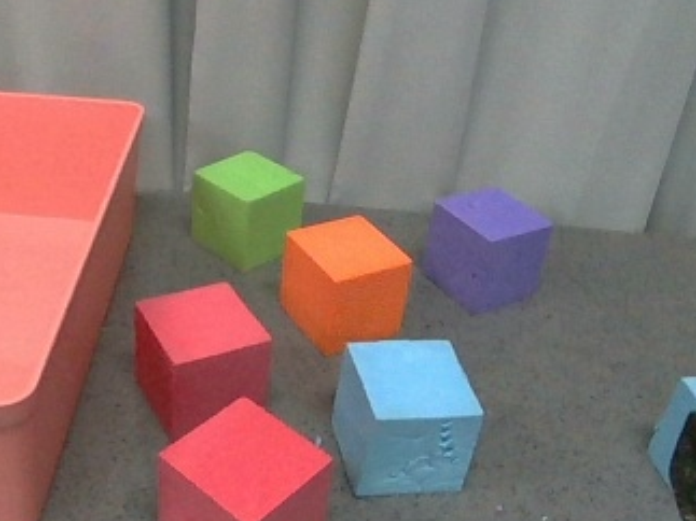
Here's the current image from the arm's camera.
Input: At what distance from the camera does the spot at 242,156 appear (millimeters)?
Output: 668 millimeters
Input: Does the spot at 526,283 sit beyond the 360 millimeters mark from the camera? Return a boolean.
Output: true
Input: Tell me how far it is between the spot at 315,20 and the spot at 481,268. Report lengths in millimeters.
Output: 233 millimeters
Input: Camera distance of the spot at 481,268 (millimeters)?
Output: 616 millimeters
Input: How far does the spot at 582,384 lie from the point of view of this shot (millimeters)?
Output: 580 millimeters
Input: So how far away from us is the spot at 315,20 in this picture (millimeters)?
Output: 676 millimeters
